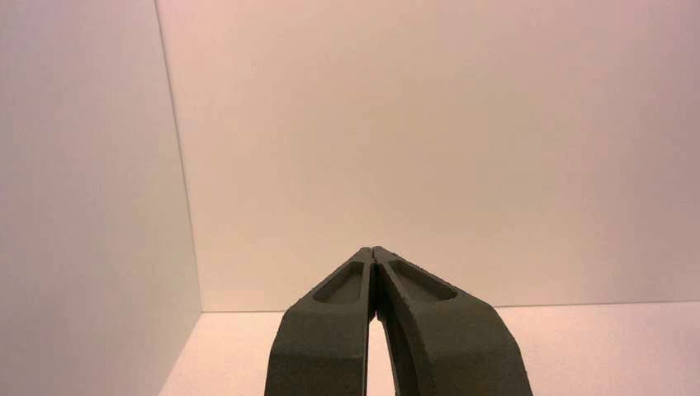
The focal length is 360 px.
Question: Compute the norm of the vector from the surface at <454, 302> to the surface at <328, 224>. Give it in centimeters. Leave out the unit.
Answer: 55.1

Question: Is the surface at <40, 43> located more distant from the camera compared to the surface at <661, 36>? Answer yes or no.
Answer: No.

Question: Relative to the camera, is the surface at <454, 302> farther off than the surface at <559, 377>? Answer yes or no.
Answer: No.

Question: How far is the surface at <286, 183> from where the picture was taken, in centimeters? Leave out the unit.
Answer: 61.0

